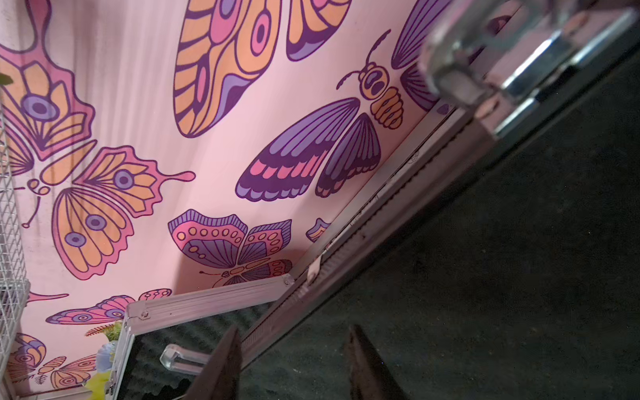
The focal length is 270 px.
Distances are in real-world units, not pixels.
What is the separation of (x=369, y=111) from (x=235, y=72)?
0.473 ft

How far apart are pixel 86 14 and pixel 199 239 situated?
255 mm

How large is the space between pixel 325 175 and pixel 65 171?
26.5 centimetres

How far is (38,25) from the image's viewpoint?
14.7 cm

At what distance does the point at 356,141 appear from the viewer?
1.024ft

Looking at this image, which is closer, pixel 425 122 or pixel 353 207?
pixel 425 122

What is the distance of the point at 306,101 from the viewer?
25.3 centimetres

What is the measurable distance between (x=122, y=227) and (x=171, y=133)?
140 millimetres

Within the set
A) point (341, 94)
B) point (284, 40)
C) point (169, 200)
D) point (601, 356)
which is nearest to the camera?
point (601, 356)

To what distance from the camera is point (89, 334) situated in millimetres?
429

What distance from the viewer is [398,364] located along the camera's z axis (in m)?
0.134

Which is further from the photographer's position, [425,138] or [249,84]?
[425,138]

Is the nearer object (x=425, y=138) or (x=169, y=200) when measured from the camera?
(x=169, y=200)

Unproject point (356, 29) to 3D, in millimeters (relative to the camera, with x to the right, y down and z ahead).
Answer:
(30, -133, 222)

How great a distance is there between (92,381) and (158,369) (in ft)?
0.650

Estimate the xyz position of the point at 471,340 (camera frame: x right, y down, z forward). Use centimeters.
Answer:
(6.0, 5.2, 11.5)

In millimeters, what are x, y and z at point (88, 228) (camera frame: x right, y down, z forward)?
(-258, 30, 272)

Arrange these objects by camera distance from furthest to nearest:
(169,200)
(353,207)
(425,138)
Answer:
(353,207)
(425,138)
(169,200)

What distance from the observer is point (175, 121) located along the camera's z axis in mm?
222

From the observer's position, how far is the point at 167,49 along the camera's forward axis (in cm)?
18.2

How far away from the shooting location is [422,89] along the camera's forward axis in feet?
0.953

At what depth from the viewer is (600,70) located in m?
0.058

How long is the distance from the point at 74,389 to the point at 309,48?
82.1 centimetres
